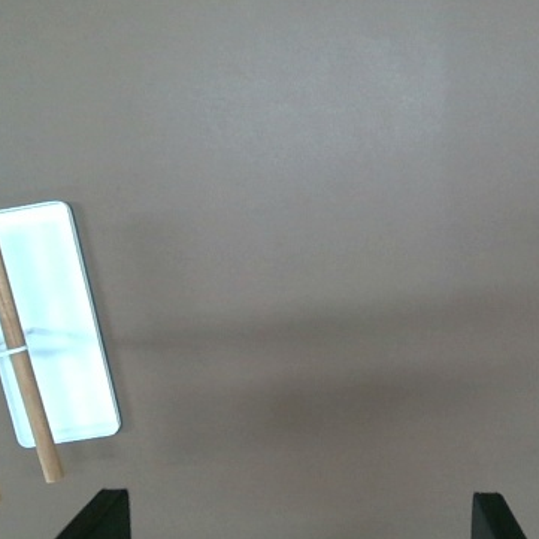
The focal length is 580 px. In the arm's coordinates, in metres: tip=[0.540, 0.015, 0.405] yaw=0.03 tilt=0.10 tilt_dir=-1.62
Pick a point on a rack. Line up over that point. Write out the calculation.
Rack: at (24, 347)
Where the gripper would land: (332, 270)
Offset right in the picture ~ -0.250 m
Offset up in the picture ~ -0.041 m
Picture right, in the arm's axes = (cos(yaw), sin(yaw)) = (cos(0.03), sin(0.03)) = (1.000, 0.030)
Picture up, in the arm's axes = (-sin(yaw), cos(yaw)) = (-0.030, 1.000)
Move = offset right * picture right + offset up * picture up = -0.250 * (1.000, 0.030) + (-0.041) * (-0.030, 1.000) = (-0.249, -0.049) m
New position = tip + move = (0.540, 0.015) + (-0.249, -0.049) = (0.291, -0.034) m
Length of the move = sqrt((-0.249)**2 + (-0.049)**2) = 0.254 m
Lined up to begin with (within 0.02 m)? 0.254 >= 0.02, so no
